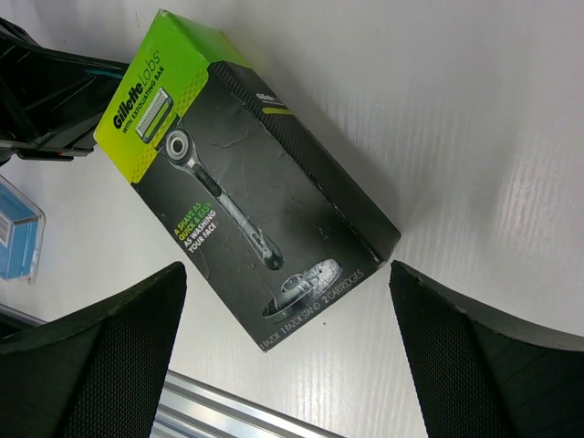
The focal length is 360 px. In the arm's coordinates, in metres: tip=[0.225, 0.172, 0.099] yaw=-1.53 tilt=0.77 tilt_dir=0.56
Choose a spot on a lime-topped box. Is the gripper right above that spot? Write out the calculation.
Lime-topped box: pixel (278, 228)
Spot straight below the gripper: (318, 245)
Error right in the image ≈ -0.023 m
Error up in the image ≈ 0.006 m
Image right, in the arm's axes = (cos(yaw), sin(yaw)) = (cos(-1.53), sin(-1.53)) = (0.041, -0.999)
Image up, in the arm's axes = (-sin(yaw), cos(yaw)) = (0.999, 0.041)
Move = error right × image right + error up × image up = -0.023 × (0.041, -0.999) + 0.006 × (0.999, 0.041) = (0.005, 0.023) m
Goal = tip + move = (0.225, 0.172) + (0.005, 0.023) = (0.230, 0.195) m
Distance to move = √(0.005² + 0.023²) = 0.024 m
Lined up (within 0.02 m)? 0.024 ≥ 0.02, so no
